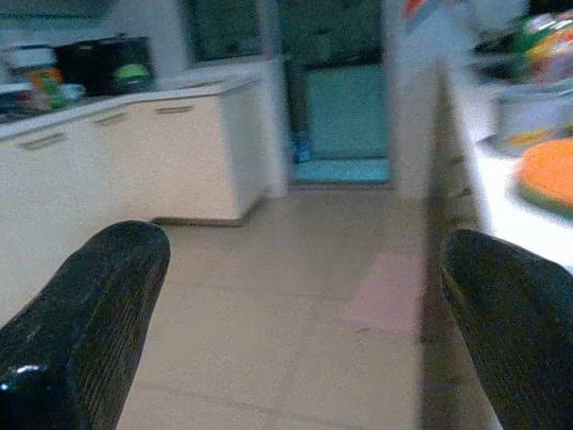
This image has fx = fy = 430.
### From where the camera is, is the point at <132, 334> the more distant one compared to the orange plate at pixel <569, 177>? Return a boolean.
false

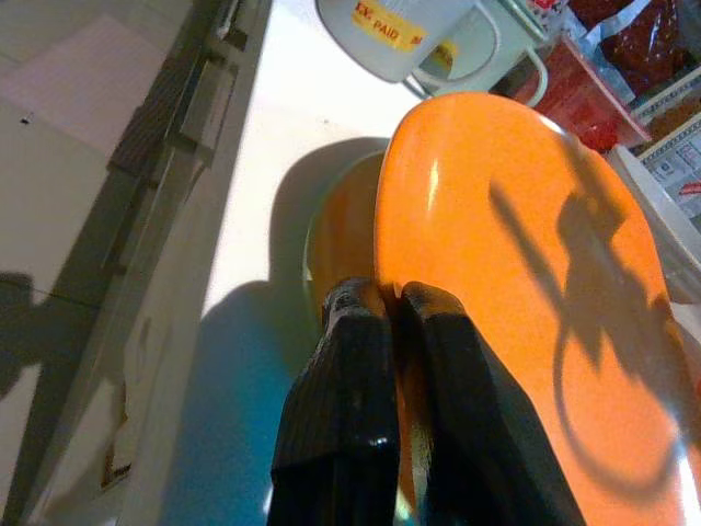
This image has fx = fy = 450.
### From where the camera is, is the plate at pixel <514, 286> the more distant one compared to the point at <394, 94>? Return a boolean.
false

